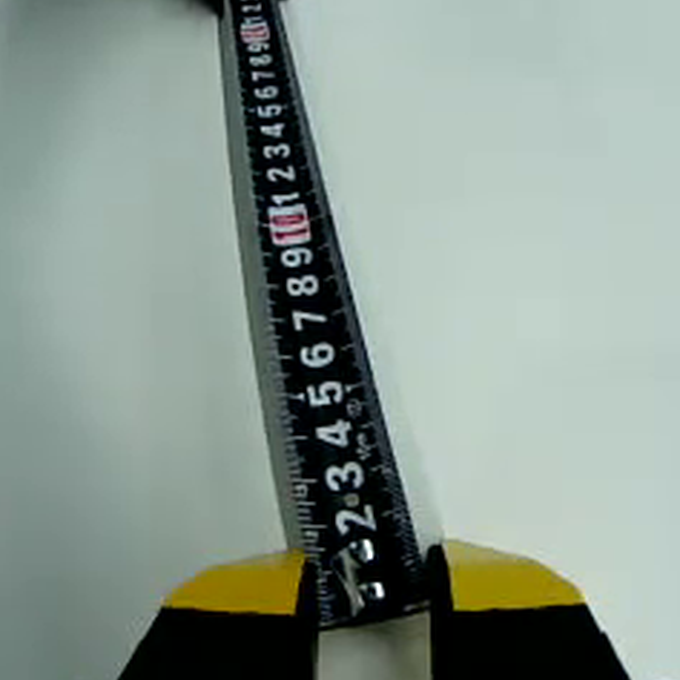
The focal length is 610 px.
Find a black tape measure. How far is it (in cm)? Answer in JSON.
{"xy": [328, 443], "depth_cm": 13.3}
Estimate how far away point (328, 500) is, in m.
0.126
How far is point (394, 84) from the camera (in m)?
0.212
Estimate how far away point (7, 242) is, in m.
0.181
